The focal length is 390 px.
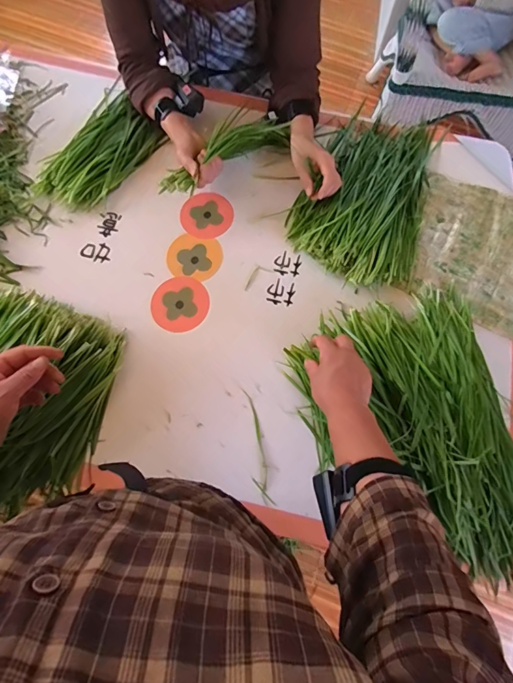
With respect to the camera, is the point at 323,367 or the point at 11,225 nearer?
the point at 323,367

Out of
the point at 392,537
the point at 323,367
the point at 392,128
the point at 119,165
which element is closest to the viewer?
the point at 392,537

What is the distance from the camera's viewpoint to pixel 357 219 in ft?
2.199

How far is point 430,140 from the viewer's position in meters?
0.765

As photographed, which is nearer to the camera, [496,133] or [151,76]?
[151,76]

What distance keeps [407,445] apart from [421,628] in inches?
12.59

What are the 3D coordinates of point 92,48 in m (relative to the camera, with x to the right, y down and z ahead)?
(-0.714, -1.275, 1.706)

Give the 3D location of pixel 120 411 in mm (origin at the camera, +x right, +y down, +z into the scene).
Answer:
(-205, 105, 590)

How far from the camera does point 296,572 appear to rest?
0.434m

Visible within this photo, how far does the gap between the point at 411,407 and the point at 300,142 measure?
47.9cm

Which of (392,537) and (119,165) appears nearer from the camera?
(392,537)

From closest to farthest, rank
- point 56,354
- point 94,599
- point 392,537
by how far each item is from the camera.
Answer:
point 94,599 → point 392,537 → point 56,354

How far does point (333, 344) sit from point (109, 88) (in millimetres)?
695

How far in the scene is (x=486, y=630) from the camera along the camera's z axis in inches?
10.13

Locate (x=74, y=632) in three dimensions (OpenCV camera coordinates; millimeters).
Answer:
(-85, 136, 183)

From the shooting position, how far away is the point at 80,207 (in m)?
0.687

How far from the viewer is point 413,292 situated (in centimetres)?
66.5

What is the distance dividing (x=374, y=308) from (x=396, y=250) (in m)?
0.128

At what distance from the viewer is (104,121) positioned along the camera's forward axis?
2.378ft

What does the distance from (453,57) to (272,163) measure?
1.028 metres

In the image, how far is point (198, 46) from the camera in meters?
0.767

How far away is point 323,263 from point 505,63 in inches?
49.23

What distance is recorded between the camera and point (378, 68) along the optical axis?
1.688 meters
